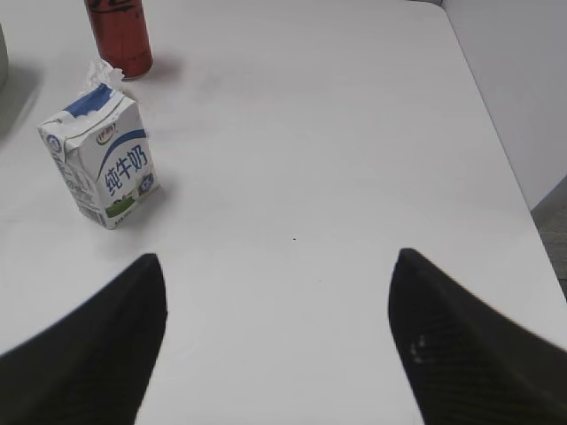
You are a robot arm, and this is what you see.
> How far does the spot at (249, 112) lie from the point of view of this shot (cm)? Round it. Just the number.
51
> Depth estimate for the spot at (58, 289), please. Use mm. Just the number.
360
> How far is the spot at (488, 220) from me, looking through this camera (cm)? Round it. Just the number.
43
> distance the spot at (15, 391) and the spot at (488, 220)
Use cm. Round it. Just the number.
44
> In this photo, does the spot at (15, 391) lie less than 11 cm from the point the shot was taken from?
yes
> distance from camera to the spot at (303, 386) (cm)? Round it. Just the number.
32
